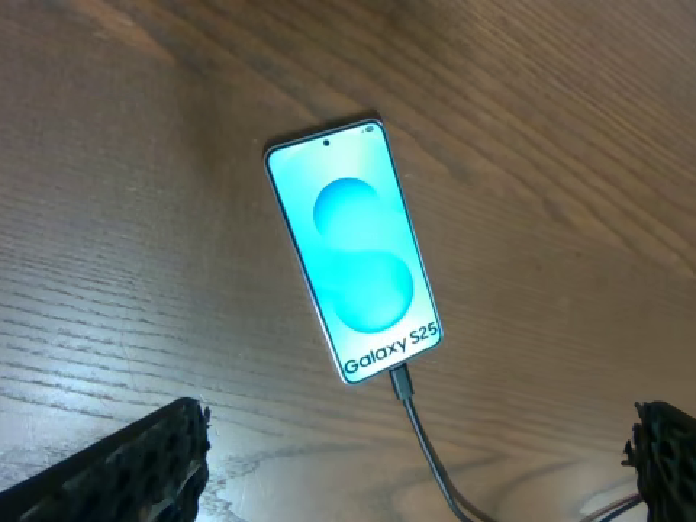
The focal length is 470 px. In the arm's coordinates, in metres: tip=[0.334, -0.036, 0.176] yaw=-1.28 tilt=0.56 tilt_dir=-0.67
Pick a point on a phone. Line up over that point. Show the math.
Phone: pixel (332, 167)
Where the gripper would land: (260, 278)
Offset right in the image: about 0.038 m
Offset up in the image: about 0.061 m
Image right, in the arm's axes = (cos(yaw), sin(yaw)) = (cos(-1.28), sin(-1.28)) = (0.287, -0.958)
Image up, in the arm's axes = (-sin(yaw), cos(yaw)) = (0.958, 0.287)
Move = offset right * image right + offset up * image up = 0.038 * (0.287, -0.958) + 0.061 * (0.958, 0.287) = (0.069, -0.019) m
New position = tip + move = (0.334, -0.036) + (0.069, -0.019) = (0.403, -0.055) m
Length of the move = sqrt(0.069^2 + (-0.019)^2) = 0.072 m
Lined up before moving (within 0.02 m)? 0.072 >= 0.02, so no
